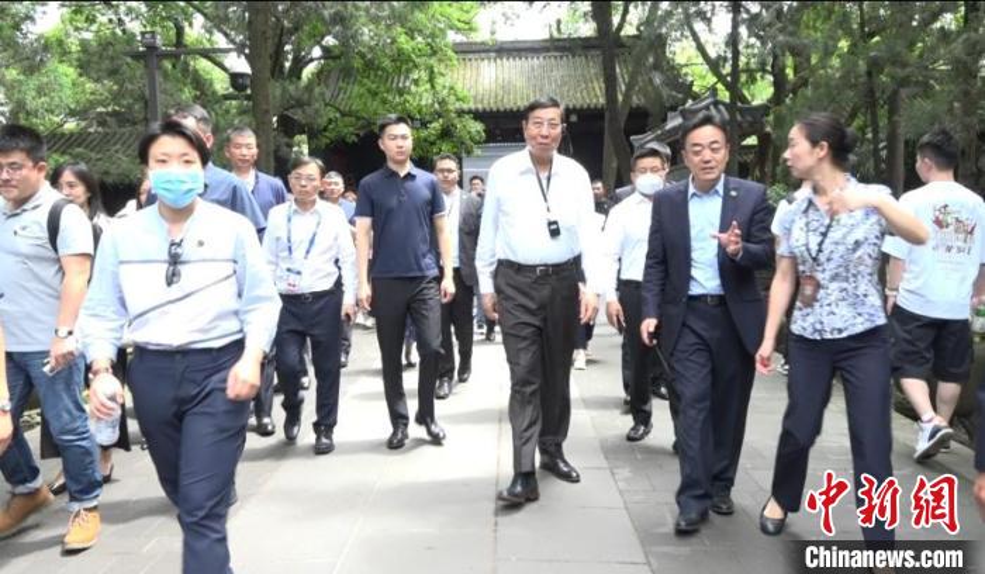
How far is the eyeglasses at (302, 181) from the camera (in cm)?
521.1
